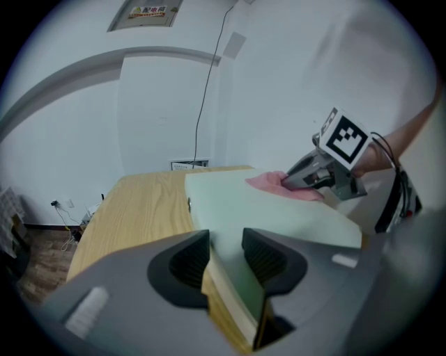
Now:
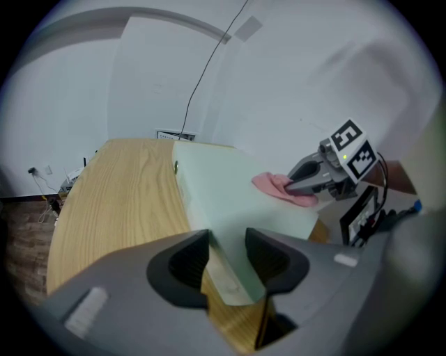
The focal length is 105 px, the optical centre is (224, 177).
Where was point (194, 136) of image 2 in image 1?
[207, 161]
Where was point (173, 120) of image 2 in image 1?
[185, 149]
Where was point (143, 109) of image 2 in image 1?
[154, 143]
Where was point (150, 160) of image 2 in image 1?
[163, 196]
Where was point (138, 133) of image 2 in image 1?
[152, 166]
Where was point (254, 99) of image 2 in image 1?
[259, 113]
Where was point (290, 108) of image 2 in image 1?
[299, 112]
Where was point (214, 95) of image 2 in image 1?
[219, 118]
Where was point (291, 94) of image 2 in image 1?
[296, 97]
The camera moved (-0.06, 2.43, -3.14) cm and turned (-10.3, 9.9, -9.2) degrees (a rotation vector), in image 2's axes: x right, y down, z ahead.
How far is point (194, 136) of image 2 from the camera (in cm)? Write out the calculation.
Match in image 1: (207, 161)
Lens distortion: small
With the camera's turn undone = (207, 161) rotated by (10.3, -9.9, 9.2) degrees = (191, 135)
Parallax in x = 191 - 194 = -3 px, too small to triangulate
Depth ≈ 79.9 cm
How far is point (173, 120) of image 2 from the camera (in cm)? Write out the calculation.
Match in image 1: (185, 149)
Lens distortion: too large to triangulate
Depth ≈ 65.1 cm
